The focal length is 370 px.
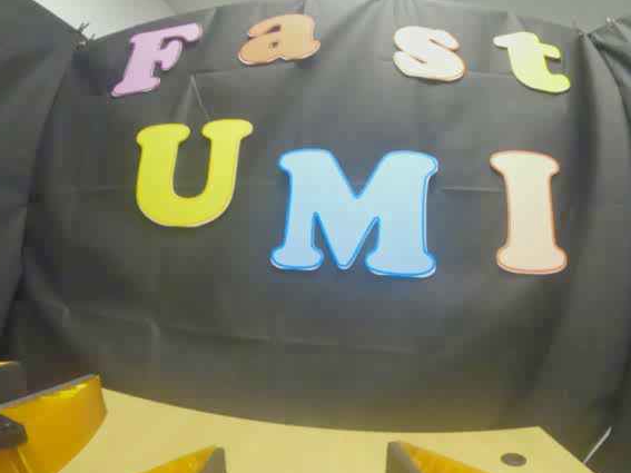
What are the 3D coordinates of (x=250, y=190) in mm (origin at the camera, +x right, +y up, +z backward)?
(-145, 120, -803)

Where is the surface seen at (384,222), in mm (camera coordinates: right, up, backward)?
(146, 37, -752)

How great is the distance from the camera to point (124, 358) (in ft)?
2.488

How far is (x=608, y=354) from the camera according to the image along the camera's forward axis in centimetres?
58.7

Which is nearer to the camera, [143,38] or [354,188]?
[354,188]

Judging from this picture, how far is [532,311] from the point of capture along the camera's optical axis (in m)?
0.657

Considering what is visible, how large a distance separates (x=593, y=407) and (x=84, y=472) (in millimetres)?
1052

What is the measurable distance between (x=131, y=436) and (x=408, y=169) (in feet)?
2.699

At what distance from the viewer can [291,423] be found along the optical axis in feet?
2.248

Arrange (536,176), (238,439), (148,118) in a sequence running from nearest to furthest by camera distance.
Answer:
(238,439)
(536,176)
(148,118)

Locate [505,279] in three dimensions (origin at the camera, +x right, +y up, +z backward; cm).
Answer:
(40.5, -9.2, -68.1)

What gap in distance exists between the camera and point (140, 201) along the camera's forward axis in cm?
81.9

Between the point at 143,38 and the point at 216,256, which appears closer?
the point at 216,256

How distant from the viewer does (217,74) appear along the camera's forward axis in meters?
0.879

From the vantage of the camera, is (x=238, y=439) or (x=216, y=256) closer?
(x=238, y=439)

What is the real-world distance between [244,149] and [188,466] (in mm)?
805

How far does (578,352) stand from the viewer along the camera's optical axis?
61.2 centimetres

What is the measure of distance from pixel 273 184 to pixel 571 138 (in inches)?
30.24

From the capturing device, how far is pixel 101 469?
34.9cm

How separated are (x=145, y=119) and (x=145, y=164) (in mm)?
164

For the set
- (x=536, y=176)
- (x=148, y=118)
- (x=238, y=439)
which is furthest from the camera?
(x=148, y=118)

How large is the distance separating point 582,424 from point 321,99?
1.108m

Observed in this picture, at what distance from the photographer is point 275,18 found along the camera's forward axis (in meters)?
0.905
